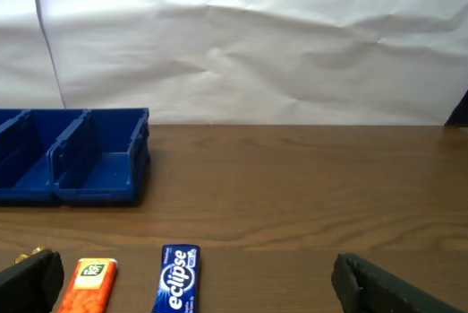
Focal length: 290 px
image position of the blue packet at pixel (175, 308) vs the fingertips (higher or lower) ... Lower.
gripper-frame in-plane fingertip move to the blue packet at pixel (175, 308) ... Left: 0.9in, down: 5.7in.
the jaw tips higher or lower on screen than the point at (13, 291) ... Higher.
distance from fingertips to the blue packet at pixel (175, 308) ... 6.6in.
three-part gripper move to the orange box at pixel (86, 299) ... Left: 4.0in, down: 5.9in, forward: 3.7in.
